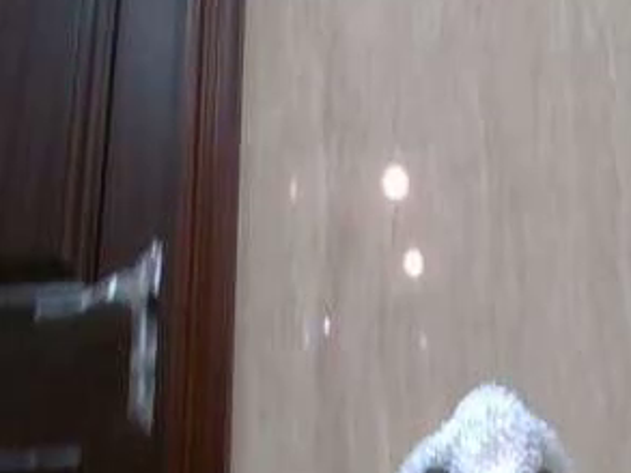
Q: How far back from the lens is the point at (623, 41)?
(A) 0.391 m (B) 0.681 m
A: B
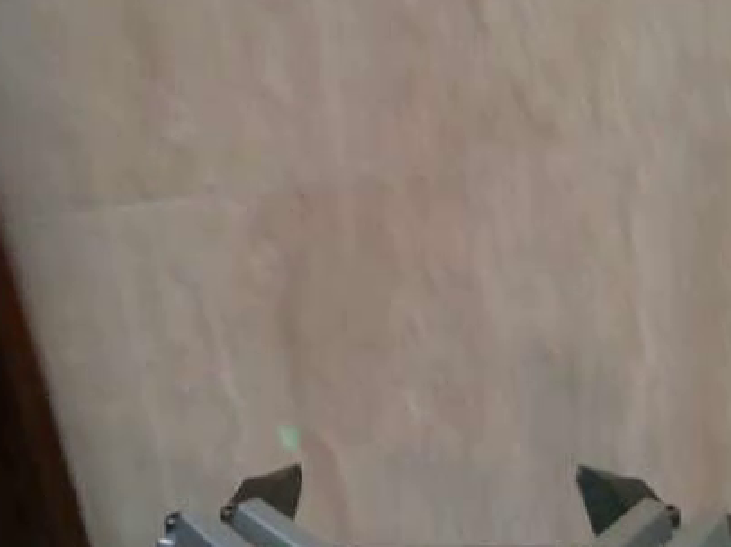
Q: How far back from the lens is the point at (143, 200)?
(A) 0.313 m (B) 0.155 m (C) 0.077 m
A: A
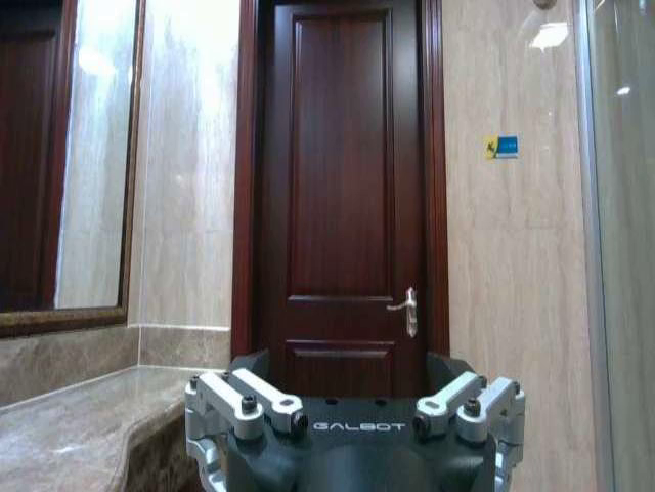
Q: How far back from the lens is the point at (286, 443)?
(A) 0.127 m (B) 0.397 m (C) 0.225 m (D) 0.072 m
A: A
